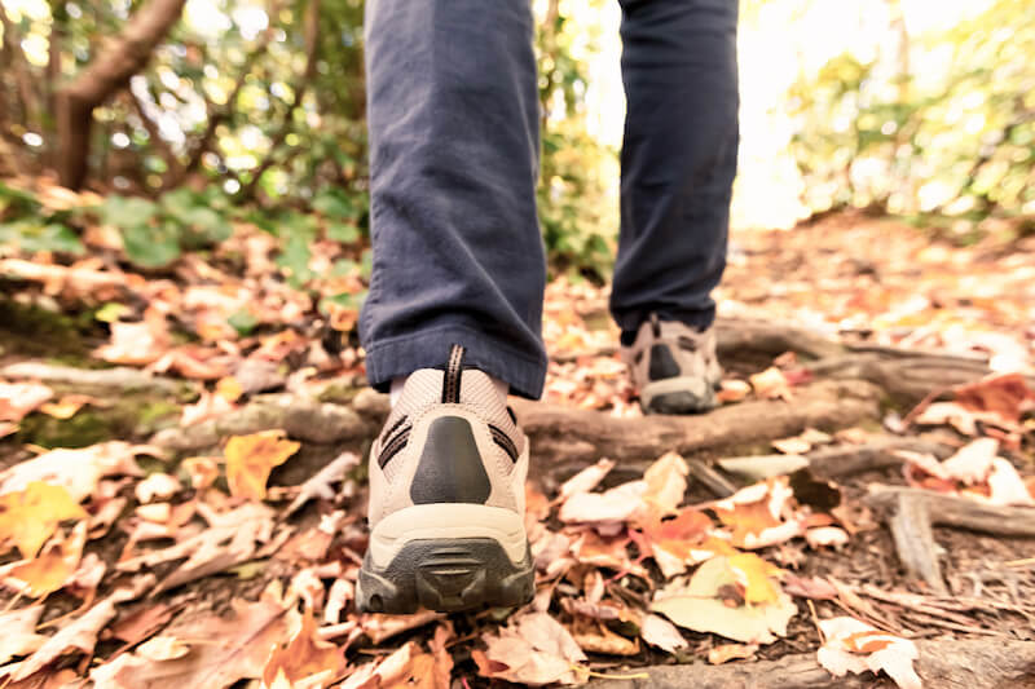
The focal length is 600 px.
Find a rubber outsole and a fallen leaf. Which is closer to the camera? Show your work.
Rubber outsole: pixel (445, 578), depth ≈ 27.1 cm
Fallen leaf: pixel (205, 654), depth ≈ 30.3 cm
Depths: 27.1 < 30.3
Closer to the camera: rubber outsole
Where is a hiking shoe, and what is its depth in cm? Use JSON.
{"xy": [446, 498], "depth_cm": 28.0}
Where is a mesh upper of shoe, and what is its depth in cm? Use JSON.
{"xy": [468, 401], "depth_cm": 31.0}
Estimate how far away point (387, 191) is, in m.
0.334
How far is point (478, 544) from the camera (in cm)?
27.5
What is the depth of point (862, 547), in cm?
39.0
